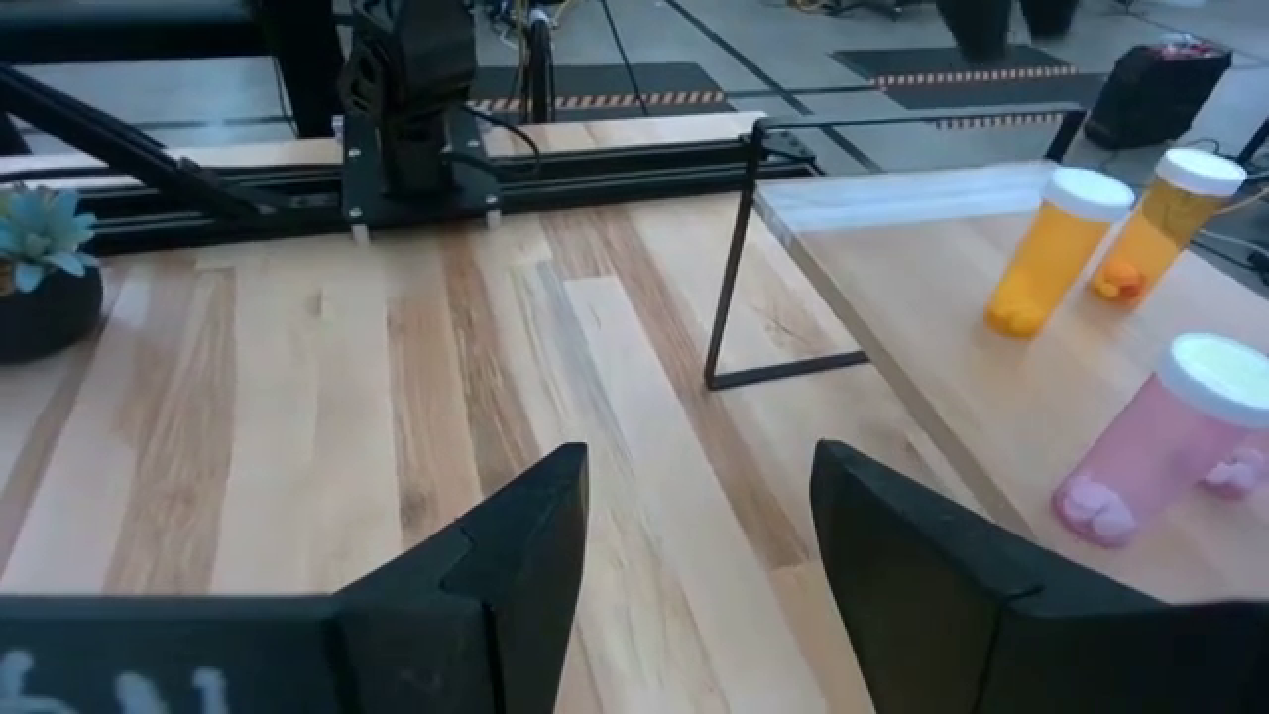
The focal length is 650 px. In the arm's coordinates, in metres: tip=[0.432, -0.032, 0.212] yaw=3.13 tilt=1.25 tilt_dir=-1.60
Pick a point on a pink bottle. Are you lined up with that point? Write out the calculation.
Pink bottle: at (1196, 409)
Going straight down, the gripper lands: below the picture
Error right in the picture: about 0.121 m
Error up in the picture: about 0.036 m
Picture right, in the arm's axes = (cos(yaw), sin(yaw)) = (cos(3.13), sin(3.13)) = (-1.000, 0.012)
Picture up, in the arm's axes = (-sin(yaw), cos(yaw)) = (-0.012, -1.000)
Move = error right * picture right + error up * picture up = 0.121 * (-1.000, 0.012) + 0.036 * (-0.012, -1.000) = (-0.121, -0.035) m
Goal = tip + move = (0.432, -0.032) + (-0.121, -0.035) = (0.311, -0.067) m
Length of the move = sqrt((-0.121)^2 + (-0.035)^2) = 0.126 m
Lined up (within 0.02 m)? 0.126 >= 0.02, so no
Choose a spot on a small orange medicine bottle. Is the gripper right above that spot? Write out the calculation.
Small orange medicine bottle: at (1091, 199)
Going straight down, the gripper lands: below the picture
Error right in the picture: about 0.141 m
Error up in the picture: about 0.128 m
Picture right, in the arm's axes = (cos(yaw), sin(yaw)) = (cos(3.13), sin(3.13)) = (-1.000, 0.012)
Picture up, in the arm's axes = (-sin(yaw), cos(yaw)) = (-0.012, -1.000)
Move = error right * picture right + error up * picture up = 0.141 * (-1.000, 0.012) + 0.128 * (-0.012, -1.000) = (-0.143, -0.126) m
Goal = tip + move = (0.432, -0.032) + (-0.143, -0.126) = (0.289, -0.158) m
Length of the move = sqrt((-0.143)^2 + (-0.126)^2) = 0.191 m
Lined up (within 0.02 m)? 0.191 >= 0.02, so no
